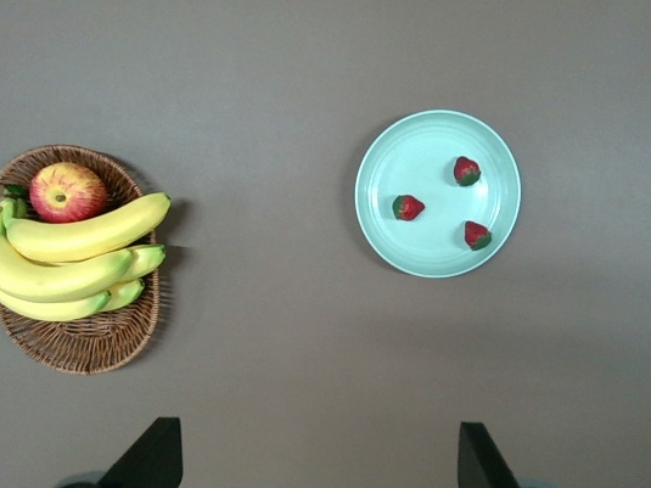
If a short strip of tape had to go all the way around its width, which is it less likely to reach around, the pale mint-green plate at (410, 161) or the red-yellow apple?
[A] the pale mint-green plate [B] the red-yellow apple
[A] the pale mint-green plate
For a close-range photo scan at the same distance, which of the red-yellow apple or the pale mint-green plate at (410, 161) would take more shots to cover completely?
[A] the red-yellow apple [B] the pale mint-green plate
[B] the pale mint-green plate
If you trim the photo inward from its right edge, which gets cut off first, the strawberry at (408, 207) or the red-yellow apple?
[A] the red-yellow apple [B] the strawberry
[B] the strawberry
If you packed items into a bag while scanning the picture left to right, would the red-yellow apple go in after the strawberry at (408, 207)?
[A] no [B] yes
[A] no
